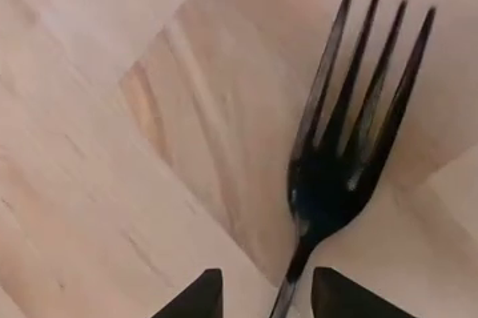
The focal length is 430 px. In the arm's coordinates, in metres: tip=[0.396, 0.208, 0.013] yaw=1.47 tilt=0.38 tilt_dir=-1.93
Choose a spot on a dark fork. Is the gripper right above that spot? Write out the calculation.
Dark fork: pixel (360, 128)
Where the gripper would land: (290, 256)
Offset right in the picture ≈ 0.016 m
Offset up in the picture ≈ 0.037 m
Picture right, in the arm's axes = (cos(yaw), sin(yaw)) = (cos(1.47), sin(1.47)) = (0.101, 0.995)
Picture up, in the arm's axes = (-sin(yaw), cos(yaw)) = (-0.995, 0.101)
Move = offset right × picture right + offset up × picture up = 0.016 × (0.101, 0.995) + 0.037 × (-0.995, 0.101) = (-0.035, 0.020) m
Goal = tip + move = (0.396, 0.208) + (-0.035, 0.020) = (0.361, 0.228) m
Length of the move = √((-0.035)² + 0.020²) = 0.040 m
Lined up (within 0.02 m)? 0.040 ≥ 0.02, so no
